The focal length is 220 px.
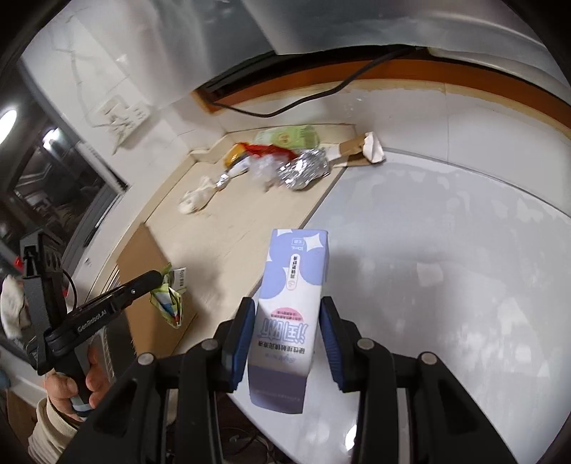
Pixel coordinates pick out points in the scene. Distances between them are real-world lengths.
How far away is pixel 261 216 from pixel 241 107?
0.283 metres

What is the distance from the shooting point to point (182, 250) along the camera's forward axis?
379 millimetres

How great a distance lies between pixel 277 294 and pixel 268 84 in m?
0.365

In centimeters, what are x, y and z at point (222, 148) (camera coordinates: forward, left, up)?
(55.0, 18.2, 26.6)

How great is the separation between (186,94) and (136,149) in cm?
33.2

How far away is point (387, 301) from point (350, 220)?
0.109 meters

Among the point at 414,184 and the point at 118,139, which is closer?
the point at 414,184

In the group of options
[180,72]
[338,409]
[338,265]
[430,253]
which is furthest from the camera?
[180,72]

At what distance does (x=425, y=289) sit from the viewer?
17.0cm

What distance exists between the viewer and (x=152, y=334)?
0.285 m

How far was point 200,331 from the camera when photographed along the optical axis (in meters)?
0.255

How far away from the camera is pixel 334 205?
276 mm

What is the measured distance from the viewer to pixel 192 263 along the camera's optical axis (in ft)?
1.124

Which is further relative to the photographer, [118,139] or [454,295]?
[118,139]

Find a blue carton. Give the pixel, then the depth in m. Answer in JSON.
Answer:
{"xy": [290, 303], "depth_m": 0.104}

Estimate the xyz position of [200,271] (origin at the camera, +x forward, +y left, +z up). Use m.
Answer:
(0.321, 0.136, -0.043)

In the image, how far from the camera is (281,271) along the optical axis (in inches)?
4.53

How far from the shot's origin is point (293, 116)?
35.3cm
